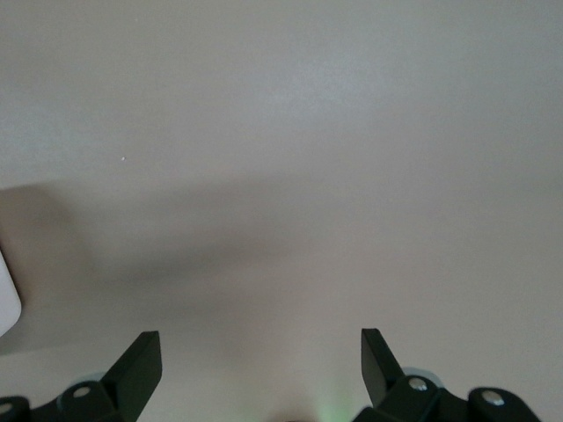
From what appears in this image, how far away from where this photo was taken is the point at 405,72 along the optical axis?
515mm

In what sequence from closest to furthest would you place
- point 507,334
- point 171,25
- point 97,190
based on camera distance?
point 171,25 < point 97,190 < point 507,334

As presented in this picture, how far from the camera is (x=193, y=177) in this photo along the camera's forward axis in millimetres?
543

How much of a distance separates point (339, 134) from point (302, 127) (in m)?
0.060

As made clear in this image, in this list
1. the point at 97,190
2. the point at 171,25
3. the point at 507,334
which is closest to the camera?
the point at 171,25

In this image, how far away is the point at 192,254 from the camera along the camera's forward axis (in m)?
0.573

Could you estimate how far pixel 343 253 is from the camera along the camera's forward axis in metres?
0.580

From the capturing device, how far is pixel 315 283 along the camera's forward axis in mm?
591

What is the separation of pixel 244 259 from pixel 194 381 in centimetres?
26.3

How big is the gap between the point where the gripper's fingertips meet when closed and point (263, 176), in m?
0.400

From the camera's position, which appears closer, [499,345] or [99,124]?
[99,124]

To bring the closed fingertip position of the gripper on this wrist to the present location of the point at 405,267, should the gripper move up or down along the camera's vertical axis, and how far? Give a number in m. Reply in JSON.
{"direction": "down", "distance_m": 0.036}

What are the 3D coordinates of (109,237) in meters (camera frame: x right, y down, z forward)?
(-0.289, 0.042, 0.563)

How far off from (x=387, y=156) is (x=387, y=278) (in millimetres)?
211

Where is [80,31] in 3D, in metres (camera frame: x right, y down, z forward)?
(-0.295, -0.263, 0.490)

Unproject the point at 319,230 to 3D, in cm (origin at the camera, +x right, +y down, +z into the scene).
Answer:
(6.0, 3.1, 56.9)

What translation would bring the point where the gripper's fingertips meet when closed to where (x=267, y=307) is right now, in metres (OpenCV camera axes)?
(-0.017, 0.107, 0.436)

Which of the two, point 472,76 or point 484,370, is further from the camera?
point 484,370

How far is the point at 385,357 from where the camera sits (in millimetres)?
120

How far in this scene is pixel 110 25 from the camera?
1.605 ft

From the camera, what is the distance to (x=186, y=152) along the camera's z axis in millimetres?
534

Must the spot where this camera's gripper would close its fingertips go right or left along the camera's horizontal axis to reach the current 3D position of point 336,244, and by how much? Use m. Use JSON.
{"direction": "right", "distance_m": 0.100}

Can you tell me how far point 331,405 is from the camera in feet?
2.140

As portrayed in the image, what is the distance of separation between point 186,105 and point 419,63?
0.358 metres

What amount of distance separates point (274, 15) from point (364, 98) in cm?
18.0

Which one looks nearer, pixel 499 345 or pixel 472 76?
pixel 472 76

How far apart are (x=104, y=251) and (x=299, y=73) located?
1.407 ft
